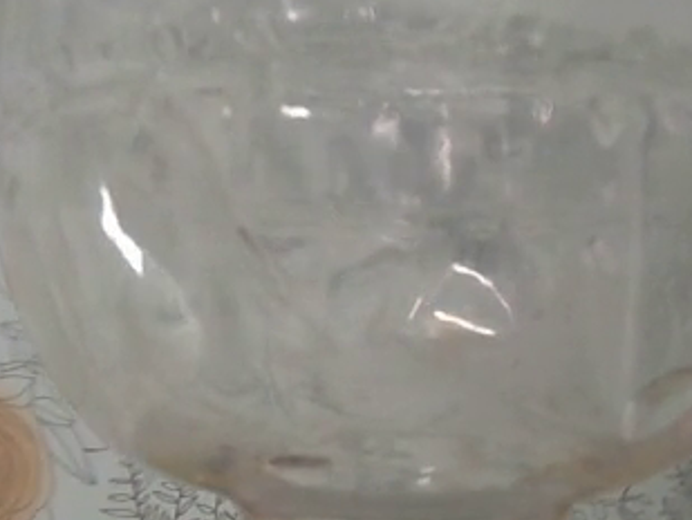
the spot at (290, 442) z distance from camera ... 2.5 in
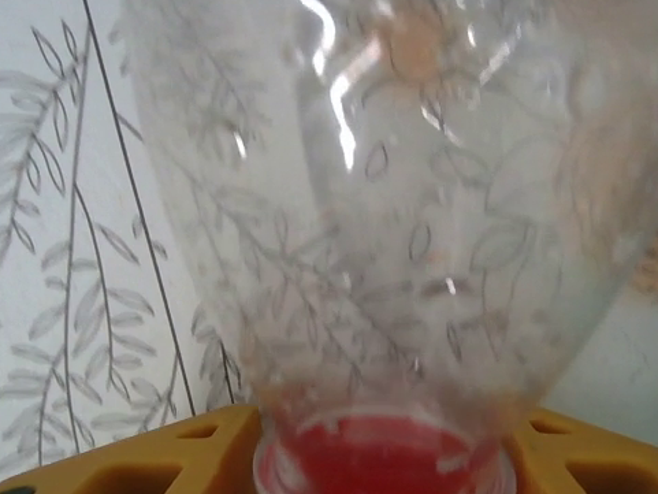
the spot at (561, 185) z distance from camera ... 3.5 in
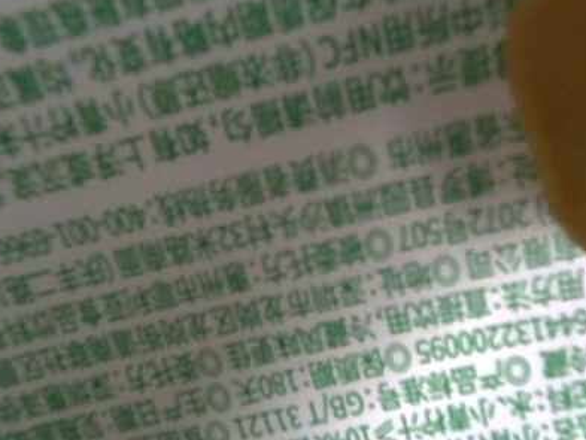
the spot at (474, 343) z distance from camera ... 1.8 in
